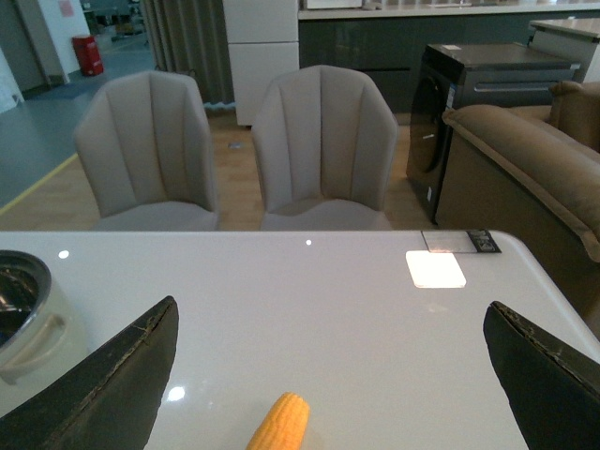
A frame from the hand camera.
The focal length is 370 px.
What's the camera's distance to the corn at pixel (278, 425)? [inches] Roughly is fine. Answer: 15 inches
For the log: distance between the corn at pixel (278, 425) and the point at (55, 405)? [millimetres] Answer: 351 millimetres
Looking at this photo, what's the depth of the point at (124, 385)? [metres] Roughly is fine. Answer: 0.07 metres
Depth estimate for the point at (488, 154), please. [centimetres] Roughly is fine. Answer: 139 centimetres
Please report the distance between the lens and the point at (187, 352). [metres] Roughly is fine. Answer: 0.53 metres
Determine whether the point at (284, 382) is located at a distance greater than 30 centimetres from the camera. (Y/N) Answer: Y
